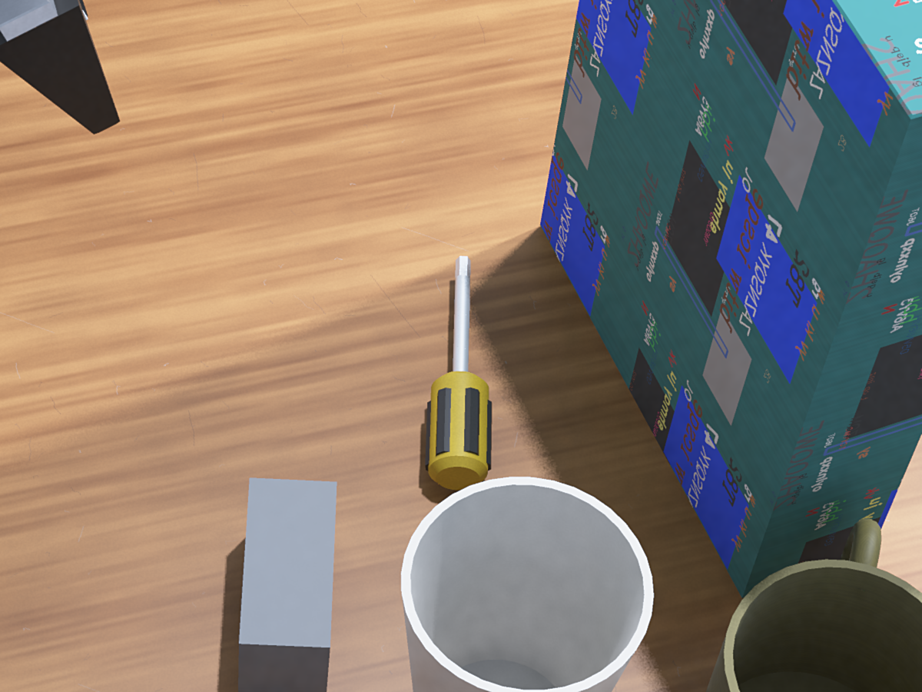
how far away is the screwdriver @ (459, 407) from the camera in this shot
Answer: Approximately 0.955 metres.
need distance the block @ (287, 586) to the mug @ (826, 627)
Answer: Straight line: 0.194 metres.
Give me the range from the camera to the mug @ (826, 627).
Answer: 0.895 metres, roughly.
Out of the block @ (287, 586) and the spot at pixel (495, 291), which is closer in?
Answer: The block @ (287, 586) sits closer.
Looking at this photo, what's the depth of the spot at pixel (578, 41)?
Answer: Somewhere near 0.939 metres.
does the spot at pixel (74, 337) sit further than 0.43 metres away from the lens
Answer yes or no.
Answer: Yes.
